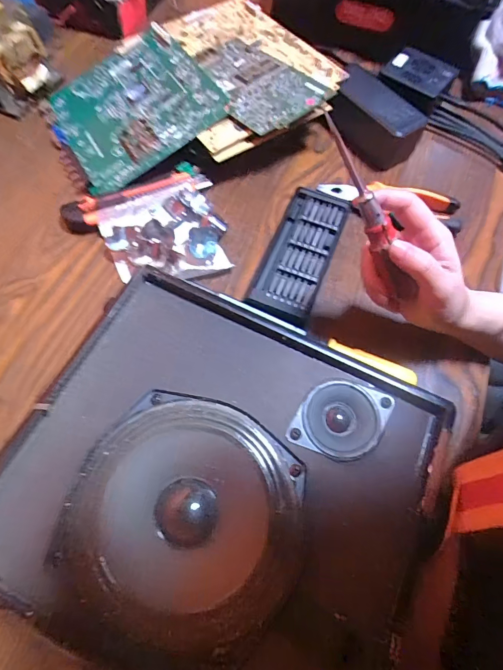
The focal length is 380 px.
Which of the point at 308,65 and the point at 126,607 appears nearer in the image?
the point at 126,607

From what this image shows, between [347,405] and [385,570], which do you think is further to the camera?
[347,405]

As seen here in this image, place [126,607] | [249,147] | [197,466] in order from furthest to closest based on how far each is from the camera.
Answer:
1. [249,147]
2. [197,466]
3. [126,607]

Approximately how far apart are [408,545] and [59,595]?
18.8 centimetres

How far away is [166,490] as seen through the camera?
0.230 meters

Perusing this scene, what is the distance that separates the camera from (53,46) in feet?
1.662

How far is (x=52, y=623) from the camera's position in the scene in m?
0.185

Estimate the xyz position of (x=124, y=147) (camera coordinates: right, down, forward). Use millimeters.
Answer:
(-142, -209, 424)

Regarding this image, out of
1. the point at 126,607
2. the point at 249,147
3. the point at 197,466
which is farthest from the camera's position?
the point at 249,147

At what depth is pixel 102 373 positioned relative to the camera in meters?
0.249

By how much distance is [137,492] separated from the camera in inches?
8.87

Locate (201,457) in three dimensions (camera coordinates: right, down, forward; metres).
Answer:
(-0.031, 0.076, 0.236)

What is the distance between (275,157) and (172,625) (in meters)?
0.449

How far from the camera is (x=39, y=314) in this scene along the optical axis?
358 mm

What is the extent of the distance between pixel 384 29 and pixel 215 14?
0.228 meters

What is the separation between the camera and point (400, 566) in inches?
8.26

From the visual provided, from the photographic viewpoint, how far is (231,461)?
9.26 inches

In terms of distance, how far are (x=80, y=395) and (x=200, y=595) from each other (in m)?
0.134

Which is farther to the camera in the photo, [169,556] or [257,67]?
[257,67]

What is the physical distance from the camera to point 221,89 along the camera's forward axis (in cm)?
42.4

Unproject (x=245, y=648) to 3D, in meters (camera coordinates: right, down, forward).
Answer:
(-0.003, 0.159, 0.193)

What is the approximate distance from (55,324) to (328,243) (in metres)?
0.281

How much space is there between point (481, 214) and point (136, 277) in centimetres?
39.4
